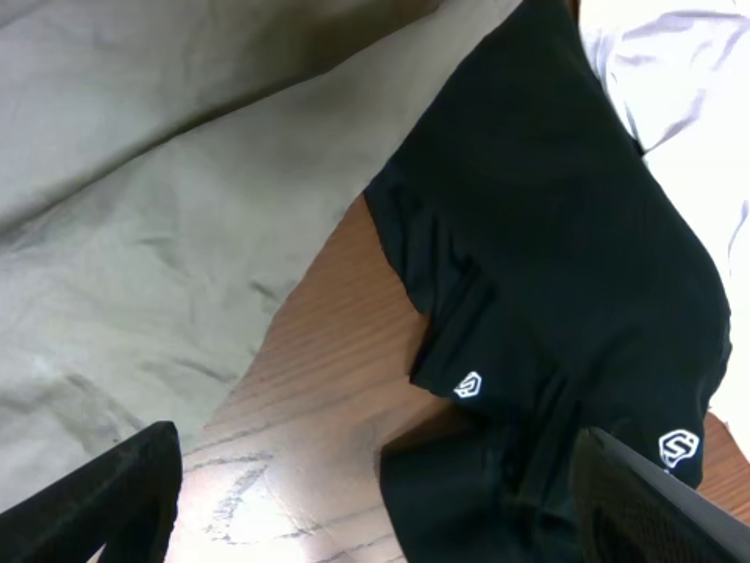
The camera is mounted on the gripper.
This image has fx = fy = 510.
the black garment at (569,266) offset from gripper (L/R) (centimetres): right 9.8
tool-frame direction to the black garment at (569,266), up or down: down
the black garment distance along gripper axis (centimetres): 16.7
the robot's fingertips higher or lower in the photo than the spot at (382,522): higher
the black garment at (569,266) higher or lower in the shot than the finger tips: higher
